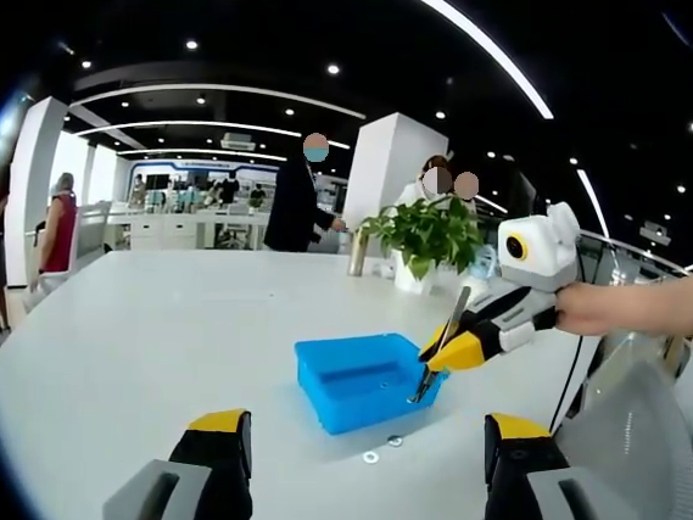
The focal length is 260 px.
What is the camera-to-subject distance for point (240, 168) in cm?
458.6

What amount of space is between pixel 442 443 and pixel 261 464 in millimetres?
196

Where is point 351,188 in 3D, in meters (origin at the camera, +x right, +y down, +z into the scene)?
(0.055, -1.005, 3.506)

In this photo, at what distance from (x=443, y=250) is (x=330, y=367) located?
527 millimetres

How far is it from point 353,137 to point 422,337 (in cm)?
435.7

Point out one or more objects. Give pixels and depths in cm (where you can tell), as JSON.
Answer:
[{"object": "blue container", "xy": [362, 382], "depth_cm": 32.1}, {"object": "tweezers", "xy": [457, 309]}]

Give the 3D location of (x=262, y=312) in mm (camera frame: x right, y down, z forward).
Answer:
(-176, 105, 508)

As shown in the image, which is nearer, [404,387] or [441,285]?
[404,387]

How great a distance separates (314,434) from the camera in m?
0.224

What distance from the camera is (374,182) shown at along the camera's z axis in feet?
10.093

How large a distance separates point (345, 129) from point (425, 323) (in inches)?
161.22

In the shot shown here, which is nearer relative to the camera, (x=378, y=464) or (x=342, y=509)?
(x=342, y=509)

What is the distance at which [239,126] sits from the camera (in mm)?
3784

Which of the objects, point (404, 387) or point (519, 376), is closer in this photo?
point (404, 387)

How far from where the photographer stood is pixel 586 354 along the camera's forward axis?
1.517 ft

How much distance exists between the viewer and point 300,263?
995 mm

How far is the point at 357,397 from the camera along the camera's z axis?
0.220 m

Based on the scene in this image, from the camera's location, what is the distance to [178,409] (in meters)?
0.208
